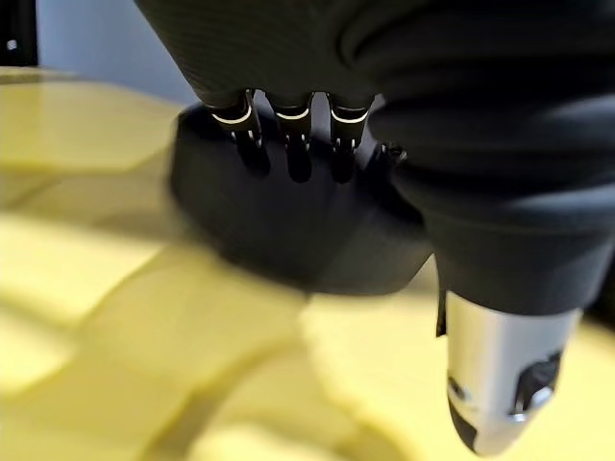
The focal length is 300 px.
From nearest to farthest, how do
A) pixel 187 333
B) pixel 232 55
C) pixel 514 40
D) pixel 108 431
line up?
1. pixel 514 40
2. pixel 232 55
3. pixel 108 431
4. pixel 187 333

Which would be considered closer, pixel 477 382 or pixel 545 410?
pixel 477 382

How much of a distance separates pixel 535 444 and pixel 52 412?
20.2cm

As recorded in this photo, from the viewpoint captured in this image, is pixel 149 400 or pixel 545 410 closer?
pixel 149 400

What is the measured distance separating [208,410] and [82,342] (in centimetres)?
6.4

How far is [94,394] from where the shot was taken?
11.7 cm

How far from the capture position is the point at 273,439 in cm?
11.8

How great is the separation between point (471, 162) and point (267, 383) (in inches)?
4.83

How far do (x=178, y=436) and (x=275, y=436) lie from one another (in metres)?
0.04

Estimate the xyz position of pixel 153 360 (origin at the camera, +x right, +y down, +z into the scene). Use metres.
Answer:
(-0.071, 0.050, 0.133)

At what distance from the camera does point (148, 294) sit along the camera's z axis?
0.515ft

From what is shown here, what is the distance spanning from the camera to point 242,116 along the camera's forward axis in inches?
5.06

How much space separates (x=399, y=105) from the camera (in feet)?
0.19

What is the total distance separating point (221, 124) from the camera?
0.13m

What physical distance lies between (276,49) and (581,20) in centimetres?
5.3

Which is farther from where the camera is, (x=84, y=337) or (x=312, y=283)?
(x=312, y=283)

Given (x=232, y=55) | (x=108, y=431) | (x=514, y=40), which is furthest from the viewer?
(x=108, y=431)

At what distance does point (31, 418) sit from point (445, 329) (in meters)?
0.14

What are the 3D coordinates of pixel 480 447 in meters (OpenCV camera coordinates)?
(0.044, 0.053, 0.080)

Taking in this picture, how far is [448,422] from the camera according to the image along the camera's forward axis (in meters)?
0.14

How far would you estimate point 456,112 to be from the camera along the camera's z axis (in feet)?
0.16

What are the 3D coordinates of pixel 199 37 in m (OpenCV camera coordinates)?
(-0.026, -0.048, 0.068)

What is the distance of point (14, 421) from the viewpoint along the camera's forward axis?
4.03 inches
